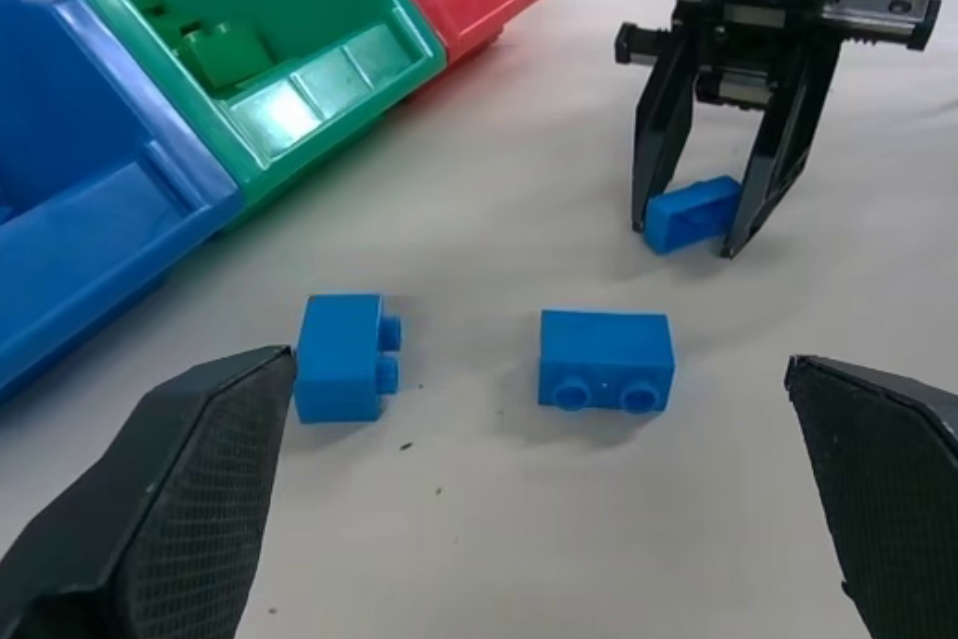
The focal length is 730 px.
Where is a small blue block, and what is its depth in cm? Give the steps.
Pixel: (606, 360)
Edge pixels: (541, 359), (674, 365)
Size in pixels = sqrt((674 - 541)^2 + (365 - 359)^2) = 133 px
Physical size: about 3.1 cm
Depth = focal length * physical size / size in pixels = 730 * 3.1 / 133 = 17.0 cm
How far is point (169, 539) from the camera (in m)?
0.063
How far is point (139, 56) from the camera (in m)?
0.190
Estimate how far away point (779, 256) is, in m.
0.226
